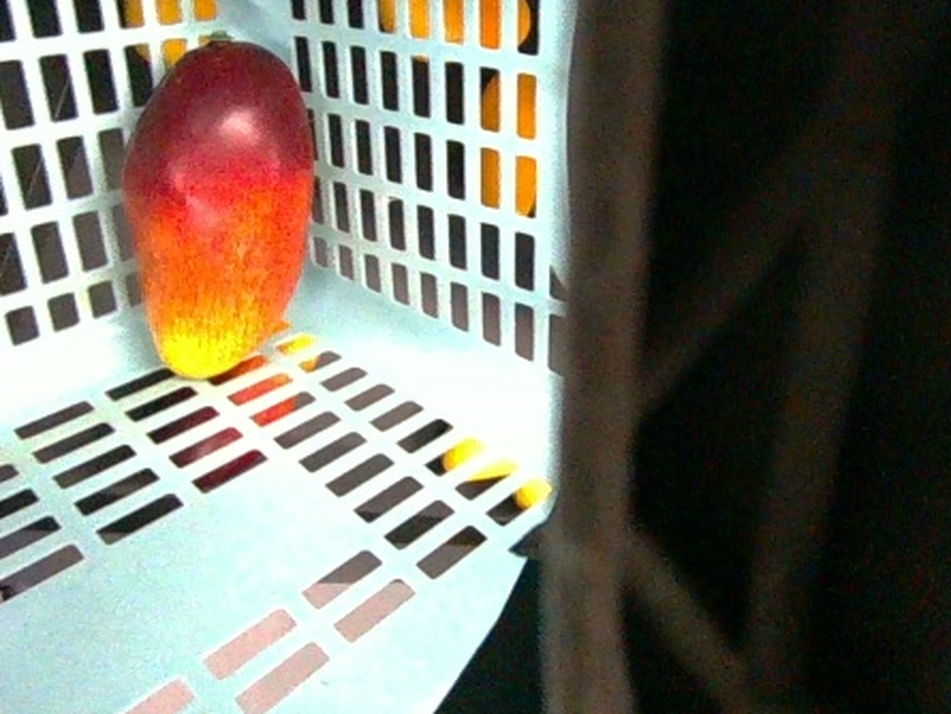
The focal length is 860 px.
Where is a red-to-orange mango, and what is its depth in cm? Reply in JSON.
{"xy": [219, 210], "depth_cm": 27.3}
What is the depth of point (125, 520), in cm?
24.4
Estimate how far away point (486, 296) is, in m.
0.293
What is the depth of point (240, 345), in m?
0.304
